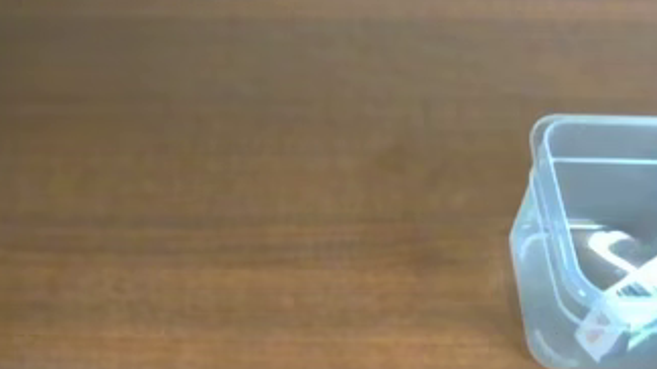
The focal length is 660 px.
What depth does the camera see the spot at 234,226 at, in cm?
Approx. 46 cm.

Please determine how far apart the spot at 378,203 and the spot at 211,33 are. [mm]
Approx. 237 mm.

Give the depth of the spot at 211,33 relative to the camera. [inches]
Approx. 24 in.

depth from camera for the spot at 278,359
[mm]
Approx. 399 mm.

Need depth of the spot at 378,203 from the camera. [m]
Approx. 0.48 m.

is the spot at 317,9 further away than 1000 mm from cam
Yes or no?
No.

